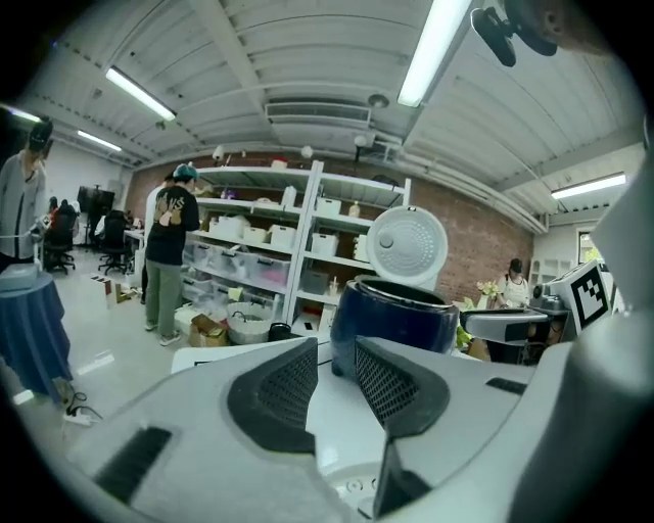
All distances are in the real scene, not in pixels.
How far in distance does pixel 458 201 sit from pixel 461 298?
162.6 centimetres

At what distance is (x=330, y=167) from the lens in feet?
6.79

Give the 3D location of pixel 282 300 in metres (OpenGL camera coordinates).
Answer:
(-0.533, -0.418, -1.579)

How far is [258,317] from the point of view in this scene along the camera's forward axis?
1418mm

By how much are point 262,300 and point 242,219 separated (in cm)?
105.8

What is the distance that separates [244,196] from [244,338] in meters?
2.02

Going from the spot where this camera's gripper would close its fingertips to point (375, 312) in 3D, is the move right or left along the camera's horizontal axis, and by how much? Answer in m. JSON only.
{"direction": "right", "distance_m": 0.062}

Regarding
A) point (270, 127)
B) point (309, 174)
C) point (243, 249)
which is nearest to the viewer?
point (309, 174)

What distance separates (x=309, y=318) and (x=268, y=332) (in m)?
0.63

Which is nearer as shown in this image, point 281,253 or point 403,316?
point 403,316

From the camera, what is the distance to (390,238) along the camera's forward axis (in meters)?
0.49

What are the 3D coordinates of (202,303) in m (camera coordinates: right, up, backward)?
(-1.598, -0.521, -1.544)

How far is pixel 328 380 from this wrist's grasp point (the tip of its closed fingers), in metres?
0.27

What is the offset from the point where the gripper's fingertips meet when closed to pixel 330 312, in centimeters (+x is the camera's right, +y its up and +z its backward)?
(-2.9, -47.3, -145.8)

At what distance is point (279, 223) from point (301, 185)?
62.7 centimetres

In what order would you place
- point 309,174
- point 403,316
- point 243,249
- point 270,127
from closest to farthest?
1. point 403,316
2. point 309,174
3. point 243,249
4. point 270,127

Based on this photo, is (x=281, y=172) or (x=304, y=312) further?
(x=304, y=312)

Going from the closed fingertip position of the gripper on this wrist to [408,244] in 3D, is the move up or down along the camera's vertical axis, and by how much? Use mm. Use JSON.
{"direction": "up", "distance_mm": 110}

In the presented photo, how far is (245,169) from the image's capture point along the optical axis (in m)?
1.51

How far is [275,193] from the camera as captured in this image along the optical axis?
2070 mm

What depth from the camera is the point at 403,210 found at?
1.587 ft

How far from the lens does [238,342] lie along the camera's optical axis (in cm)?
112.4

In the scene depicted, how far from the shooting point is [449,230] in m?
2.08

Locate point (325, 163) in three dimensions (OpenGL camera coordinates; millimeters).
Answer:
(-106, 1456, -2070)

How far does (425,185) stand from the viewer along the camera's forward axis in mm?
2051

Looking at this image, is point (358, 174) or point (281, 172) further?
point (358, 174)

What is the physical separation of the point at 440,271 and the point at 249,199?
3.14 meters
